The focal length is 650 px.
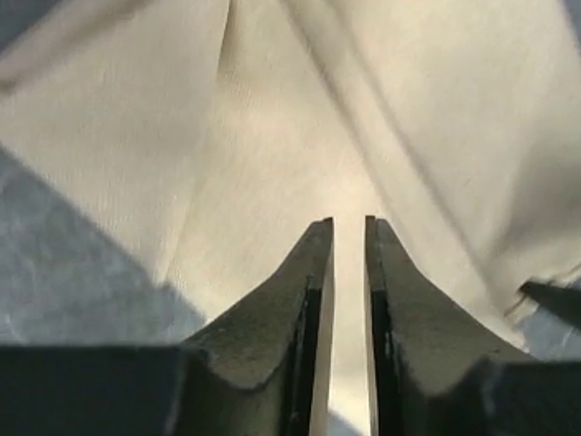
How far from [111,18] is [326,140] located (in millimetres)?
79

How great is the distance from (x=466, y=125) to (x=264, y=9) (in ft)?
0.329

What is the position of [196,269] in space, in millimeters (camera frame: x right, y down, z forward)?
(-29, 16, 211)

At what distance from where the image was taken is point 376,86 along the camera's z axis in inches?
7.95

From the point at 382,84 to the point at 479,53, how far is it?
0.036 meters

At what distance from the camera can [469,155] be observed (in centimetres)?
24.2

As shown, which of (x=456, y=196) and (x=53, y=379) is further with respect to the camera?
(x=456, y=196)

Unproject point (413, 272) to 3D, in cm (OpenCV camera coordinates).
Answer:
(2.1, 0.9, 11.0)

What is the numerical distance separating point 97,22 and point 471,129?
0.452 ft

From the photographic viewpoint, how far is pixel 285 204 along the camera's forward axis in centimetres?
21.6

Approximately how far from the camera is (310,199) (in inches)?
8.65

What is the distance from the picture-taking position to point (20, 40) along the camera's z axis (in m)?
0.160

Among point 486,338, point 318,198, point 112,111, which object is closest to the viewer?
point 486,338

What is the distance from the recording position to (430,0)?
18.4 cm

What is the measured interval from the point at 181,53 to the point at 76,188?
45mm

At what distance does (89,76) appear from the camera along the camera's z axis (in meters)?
0.154

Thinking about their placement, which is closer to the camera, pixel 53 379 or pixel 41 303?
pixel 53 379

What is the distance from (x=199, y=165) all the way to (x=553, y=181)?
6.21 inches

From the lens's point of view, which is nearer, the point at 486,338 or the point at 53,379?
the point at 53,379

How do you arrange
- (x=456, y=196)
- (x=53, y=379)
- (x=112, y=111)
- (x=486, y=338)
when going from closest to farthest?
(x=53, y=379)
(x=486, y=338)
(x=112, y=111)
(x=456, y=196)

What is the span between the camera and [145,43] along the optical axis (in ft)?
0.508

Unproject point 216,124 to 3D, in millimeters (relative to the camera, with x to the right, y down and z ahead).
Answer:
(-21, -27, 183)

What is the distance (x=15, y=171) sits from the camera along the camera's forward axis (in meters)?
0.181
